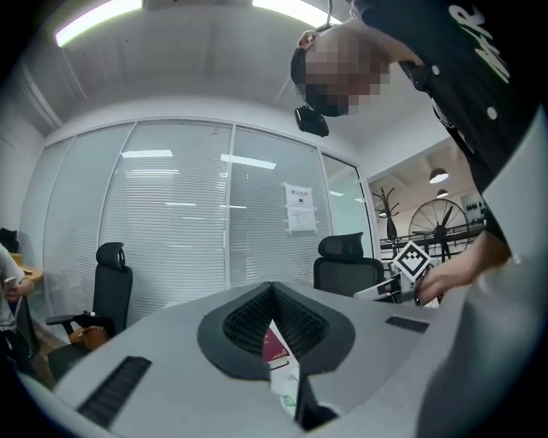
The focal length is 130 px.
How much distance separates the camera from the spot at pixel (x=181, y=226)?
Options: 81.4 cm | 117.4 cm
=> 81.4 cm
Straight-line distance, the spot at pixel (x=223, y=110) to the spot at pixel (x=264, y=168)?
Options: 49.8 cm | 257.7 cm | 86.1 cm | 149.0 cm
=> 86.1 cm
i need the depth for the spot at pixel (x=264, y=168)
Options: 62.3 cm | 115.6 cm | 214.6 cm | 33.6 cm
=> 115.6 cm
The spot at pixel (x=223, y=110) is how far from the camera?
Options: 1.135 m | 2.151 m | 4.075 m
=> 1.135 m
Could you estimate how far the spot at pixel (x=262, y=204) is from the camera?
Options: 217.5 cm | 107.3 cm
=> 107.3 cm
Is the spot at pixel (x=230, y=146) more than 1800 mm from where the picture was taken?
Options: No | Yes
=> No
